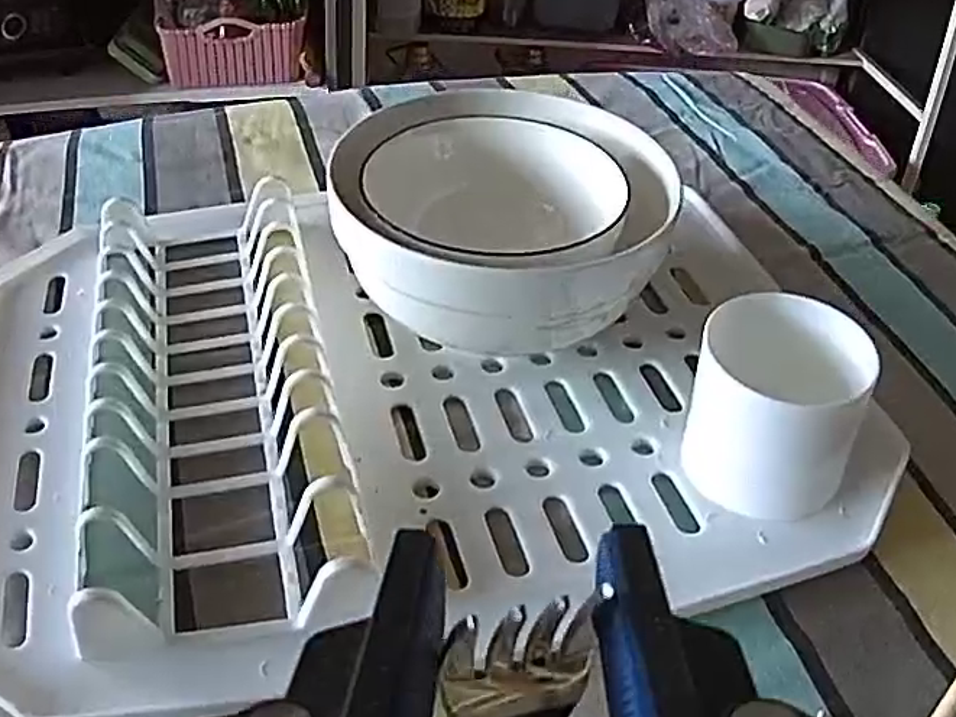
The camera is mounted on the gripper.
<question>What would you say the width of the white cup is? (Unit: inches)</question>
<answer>2.5 in.</answer>
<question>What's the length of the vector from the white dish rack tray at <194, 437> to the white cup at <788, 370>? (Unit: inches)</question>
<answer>9.5 in.</answer>
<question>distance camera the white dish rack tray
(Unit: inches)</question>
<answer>13.7 in.</answer>
